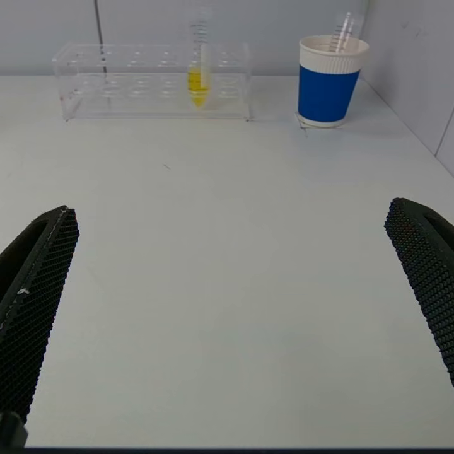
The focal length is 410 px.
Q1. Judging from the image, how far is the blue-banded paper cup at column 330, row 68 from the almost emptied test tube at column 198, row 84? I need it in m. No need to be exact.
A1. Approx. 0.15m

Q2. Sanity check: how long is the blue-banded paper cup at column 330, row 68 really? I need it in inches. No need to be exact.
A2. Approx. 4in

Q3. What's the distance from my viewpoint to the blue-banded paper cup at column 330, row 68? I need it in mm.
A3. Approx. 450mm

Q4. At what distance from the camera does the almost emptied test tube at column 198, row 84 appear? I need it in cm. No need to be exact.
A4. Approx. 50cm

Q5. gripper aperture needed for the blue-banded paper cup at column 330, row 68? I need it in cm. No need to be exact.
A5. Approx. 6cm

